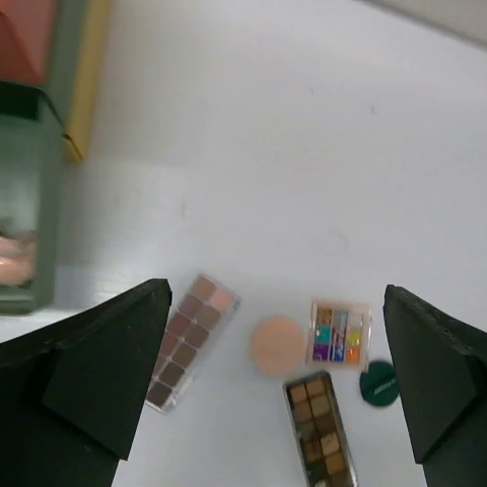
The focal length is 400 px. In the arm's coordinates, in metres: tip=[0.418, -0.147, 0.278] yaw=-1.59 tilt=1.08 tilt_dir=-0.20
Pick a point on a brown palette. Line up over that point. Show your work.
Brown palette: at (321, 436)
Where the gripper would land: (198, 306)
Gap right in the picture ≈ 0.132 m
Gap up in the picture ≈ -0.133 m
Picture right, in the arm's axes = (cos(yaw), sin(yaw)) = (cos(-1.59), sin(-1.59)) = (-0.019, -1.000)
Picture up, in the arm's axes = (-sin(yaw), cos(yaw)) = (1.000, -0.019)
Move = gap right × picture right + gap up × picture up = 0.132 × (-0.019, -1.000) + (-0.133) × (1.000, -0.019) = (-0.136, -0.129) m
New position = tip + move = (0.418, -0.147) + (-0.136, -0.129) = (0.282, -0.276) m
Distance to move = √((-0.136)² + (-0.129)²) = 0.187 m
Lined up to begin with (within 0.02 m)? 0.187 ≥ 0.02, so no
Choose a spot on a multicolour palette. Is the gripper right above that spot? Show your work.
Multicolour palette: at (341, 325)
Where the gripper would land: (198, 306)
Gap right in the picture ≈ 0.154 m
Gap up in the picture ≈ -0.018 m
Picture right, in the arm's axes = (cos(yaw), sin(yaw)) = (cos(-1.59), sin(-1.59)) = (-0.019, -1.000)
Picture up, in the arm's axes = (-sin(yaw), cos(yaw)) = (1.000, -0.019)
Move = gap right × picture right + gap up × picture up = 0.154 × (-0.019, -1.000) + (-0.018) × (1.000, -0.019) = (-0.021, -0.154) m
New position = tip + move = (0.418, -0.147) + (-0.021, -0.154) = (0.397, -0.301) m
Distance to move = √((-0.021)² + (-0.154)²) = 0.155 m
Lined up (within 0.02 m)? 0.155 ≥ 0.02, so no
